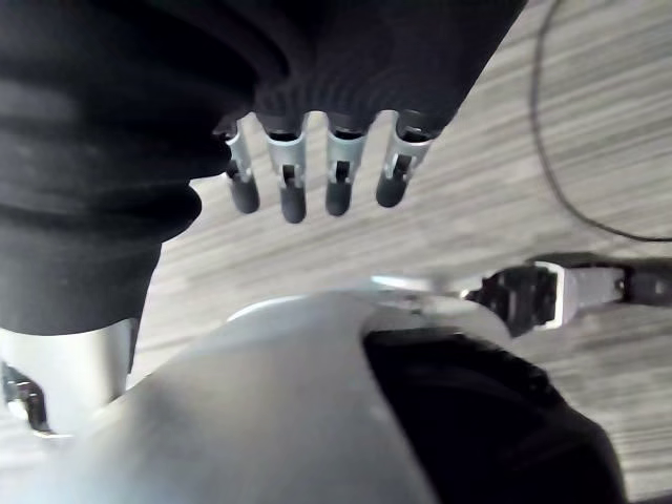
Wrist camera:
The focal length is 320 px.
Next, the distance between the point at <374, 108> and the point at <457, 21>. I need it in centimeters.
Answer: about 2.5 cm
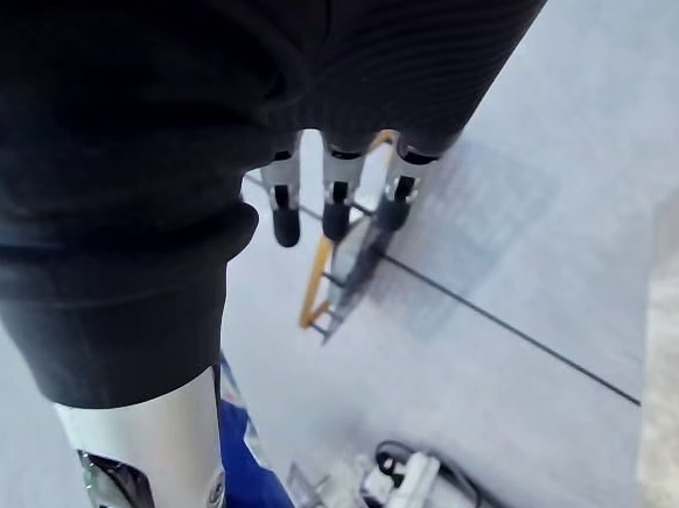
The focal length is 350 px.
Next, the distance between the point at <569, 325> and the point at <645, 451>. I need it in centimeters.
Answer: about 32.8 cm
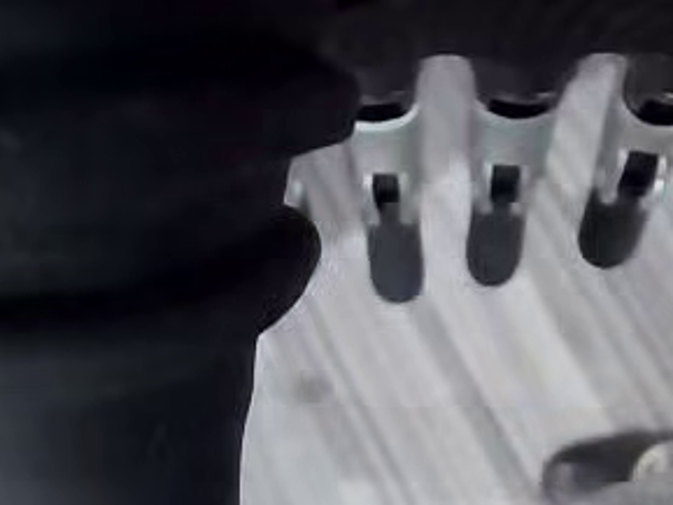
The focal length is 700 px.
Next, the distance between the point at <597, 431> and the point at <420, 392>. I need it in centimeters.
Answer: about 16.7 cm
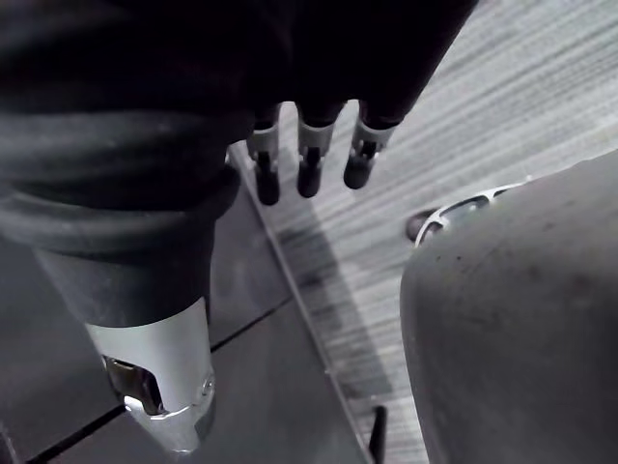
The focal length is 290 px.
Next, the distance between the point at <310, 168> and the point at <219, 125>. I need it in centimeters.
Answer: about 10.7 cm
